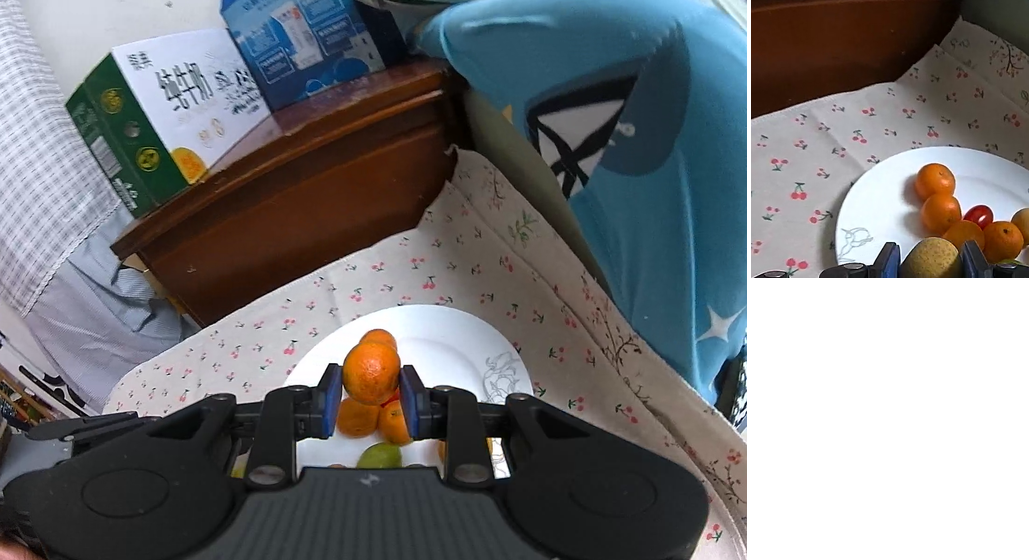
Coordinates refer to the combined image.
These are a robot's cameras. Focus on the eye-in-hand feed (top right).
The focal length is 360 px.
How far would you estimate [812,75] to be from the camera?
38.4cm

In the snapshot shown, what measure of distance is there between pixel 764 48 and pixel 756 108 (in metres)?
0.068

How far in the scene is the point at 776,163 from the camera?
30.2 cm

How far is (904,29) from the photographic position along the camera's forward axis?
405mm

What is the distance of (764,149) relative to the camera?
0.312 m

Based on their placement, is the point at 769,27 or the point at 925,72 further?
the point at 925,72

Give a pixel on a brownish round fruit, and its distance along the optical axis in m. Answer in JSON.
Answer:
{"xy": [1027, 225], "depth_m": 0.256}

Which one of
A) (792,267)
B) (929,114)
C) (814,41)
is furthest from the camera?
(929,114)

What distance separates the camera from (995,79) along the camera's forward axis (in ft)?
1.216

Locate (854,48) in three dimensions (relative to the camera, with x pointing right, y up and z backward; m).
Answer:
(-0.040, 0.099, -0.389)

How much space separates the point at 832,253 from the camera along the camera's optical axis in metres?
0.245

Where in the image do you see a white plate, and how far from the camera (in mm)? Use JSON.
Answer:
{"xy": [874, 186], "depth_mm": 283}

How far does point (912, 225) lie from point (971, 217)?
0.045 meters

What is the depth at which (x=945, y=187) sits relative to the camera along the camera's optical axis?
10.83 inches

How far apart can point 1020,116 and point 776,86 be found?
25.5cm

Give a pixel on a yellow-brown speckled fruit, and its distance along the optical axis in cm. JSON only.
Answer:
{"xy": [931, 276], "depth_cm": 13.0}

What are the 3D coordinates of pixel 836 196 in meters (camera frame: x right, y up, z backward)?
(-0.043, -0.046, -0.287)

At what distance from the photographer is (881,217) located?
264mm

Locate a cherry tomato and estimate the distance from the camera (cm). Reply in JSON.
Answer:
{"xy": [978, 214], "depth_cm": 26.0}

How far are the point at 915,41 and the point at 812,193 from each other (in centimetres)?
23.2

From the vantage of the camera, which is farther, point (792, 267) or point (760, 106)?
point (760, 106)
